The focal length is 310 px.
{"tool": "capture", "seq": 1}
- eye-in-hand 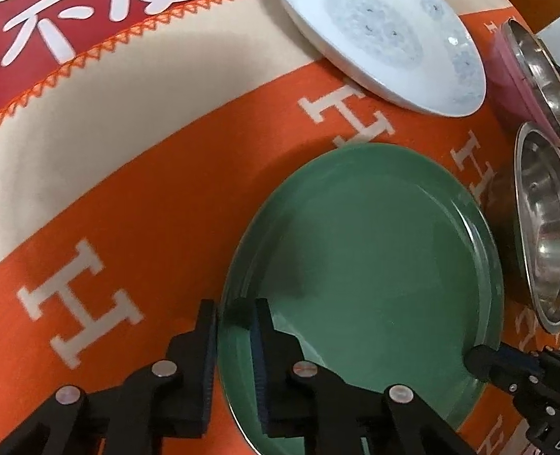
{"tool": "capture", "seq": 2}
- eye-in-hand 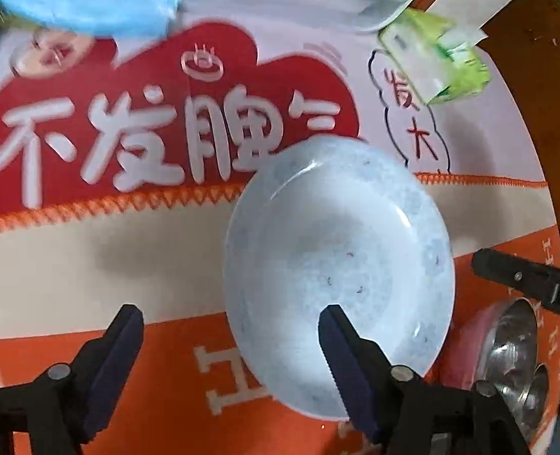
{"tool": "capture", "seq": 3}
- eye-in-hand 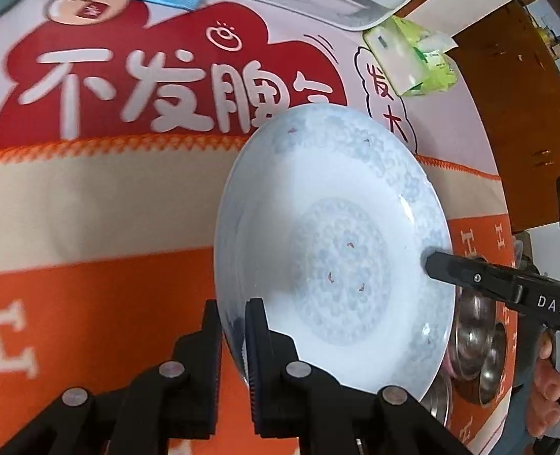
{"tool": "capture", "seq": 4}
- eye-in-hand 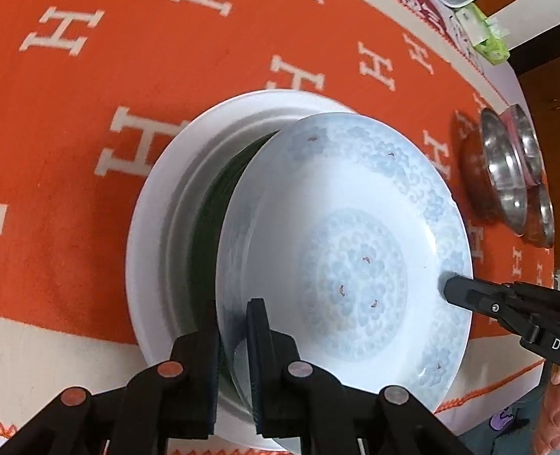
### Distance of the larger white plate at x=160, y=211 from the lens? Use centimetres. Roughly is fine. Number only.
14

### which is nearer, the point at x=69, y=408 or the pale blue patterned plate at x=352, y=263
point at x=69, y=408

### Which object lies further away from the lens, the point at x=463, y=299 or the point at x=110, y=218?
point at x=463, y=299

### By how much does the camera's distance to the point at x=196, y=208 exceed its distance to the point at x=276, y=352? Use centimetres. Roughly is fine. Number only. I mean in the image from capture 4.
7

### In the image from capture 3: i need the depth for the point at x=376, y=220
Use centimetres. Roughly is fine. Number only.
19

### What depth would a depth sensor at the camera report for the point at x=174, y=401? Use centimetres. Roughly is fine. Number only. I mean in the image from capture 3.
7

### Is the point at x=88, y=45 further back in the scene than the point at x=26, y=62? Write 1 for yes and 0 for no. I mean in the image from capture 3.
1

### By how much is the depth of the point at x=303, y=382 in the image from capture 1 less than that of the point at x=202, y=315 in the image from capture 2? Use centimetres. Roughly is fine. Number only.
10

